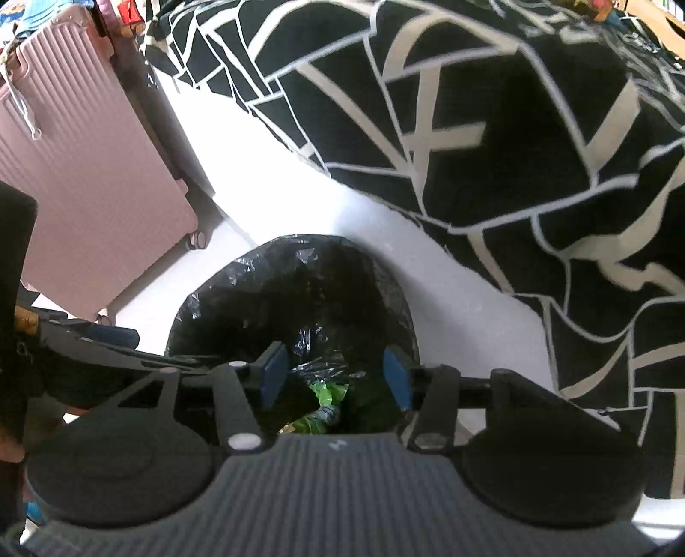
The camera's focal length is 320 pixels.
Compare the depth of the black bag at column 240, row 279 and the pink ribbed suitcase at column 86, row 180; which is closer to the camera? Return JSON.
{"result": "black bag"}
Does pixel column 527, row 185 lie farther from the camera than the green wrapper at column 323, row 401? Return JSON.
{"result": false}
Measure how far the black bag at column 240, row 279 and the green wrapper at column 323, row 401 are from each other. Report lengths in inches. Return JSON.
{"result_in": 8.8}
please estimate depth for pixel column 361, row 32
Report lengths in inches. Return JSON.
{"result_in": 4.9}
